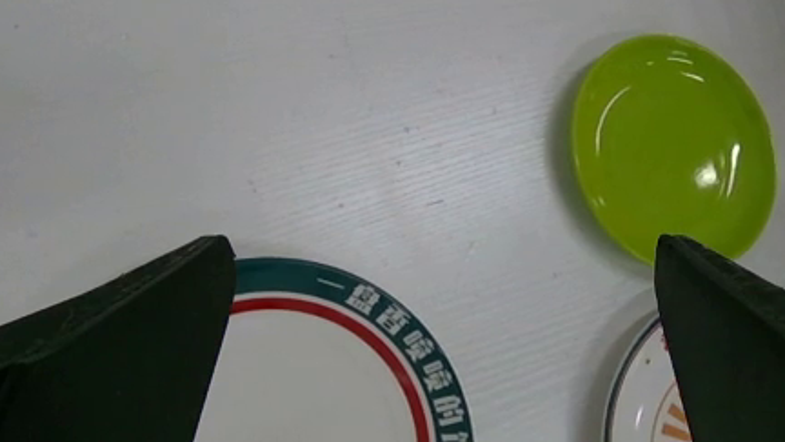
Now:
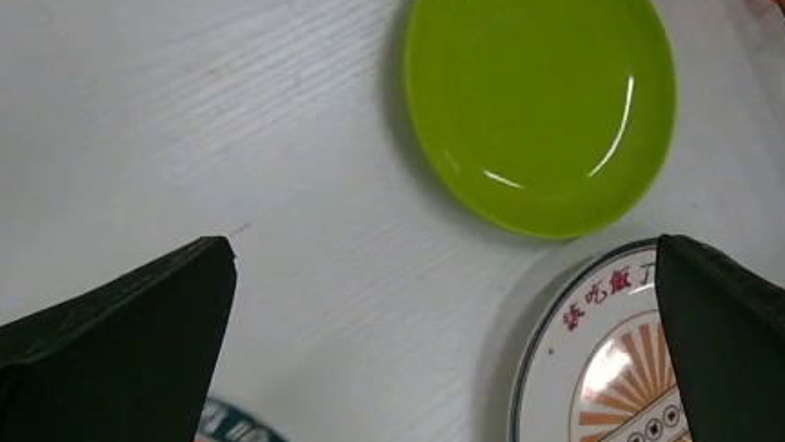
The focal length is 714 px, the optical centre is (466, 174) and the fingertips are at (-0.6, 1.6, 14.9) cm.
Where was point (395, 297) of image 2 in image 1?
[534, 285]
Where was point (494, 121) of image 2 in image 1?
[632, 174]
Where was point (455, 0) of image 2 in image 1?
[613, 80]
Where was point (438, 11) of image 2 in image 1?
[600, 85]
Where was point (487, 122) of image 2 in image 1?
[627, 173]
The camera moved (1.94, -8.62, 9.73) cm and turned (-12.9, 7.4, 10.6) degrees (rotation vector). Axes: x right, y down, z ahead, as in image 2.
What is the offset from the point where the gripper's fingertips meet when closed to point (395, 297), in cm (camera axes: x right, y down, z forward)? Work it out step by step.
Same point in image 1: (534, 285)
Lens distortion: small
Without the rotation = (534, 285) rotated by (12.9, -7.4, -10.6) degrees = (446, 118)
Shift in y = 118 - 297 = -179 px
Pixels from centre = 118 - 174 = -56 px
Depth = (focal length * move down - pixels from centre * move ahead) / shift = (714 * (-8.62) - (-56) * 9.73) / (-179) = (-6154.68 - (-544.88)) / (-179) = -5609.8 / (-179) = 31.3 cm
Right of the camera = (x - centre x) * depth / focal length = (395 - 466) * 31.3 / 714 = -3.1 cm
Down from the camera = (y - centre y) * depth / focal length = (297 - 174) * 31.3 / 714 = 5.4 cm
Offset = (right, down, depth) - fingertips = (-3.1, 5.4, 31.3) - (-0.6, 1.6, 14.9) = (-2.5, 3.8, 16.4) cm
Between the fingers? no
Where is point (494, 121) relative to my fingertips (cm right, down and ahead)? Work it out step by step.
Same point in image 1: (632, 174)
Lens distortion: small
Without the rotation = (632, 174) rotated by (12.9, -7.4, -10.6) degrees = (523, -10)
Shift in y = -10 - 121 = -131 px
Pixels from centre = -10 - 174 = -184 px
Depth = (focal length * move down - pixels from centre * move ahead) / shift = (714 * (-8.62) - (-184) * 9.73) / (-131) = (-6154.68 - (-1790.32)) / (-131) = -4364.36 / (-131) = 33.3 cm
Right of the camera = (x - centre x) * depth / focal length = (494 - 466) * 33.3 / 714 = 1.3 cm
Down from the camera = (y - centre y) * depth / focal length = (121 - 174) * 33.3 / 714 = -2.5 cm
Offset = (right, down, depth) - fingertips = (1.3, -2.5, 33.3) - (-0.6, 1.6, 14.9) = (1.9, -4.1, 18.4) cm
Between the fingers? no
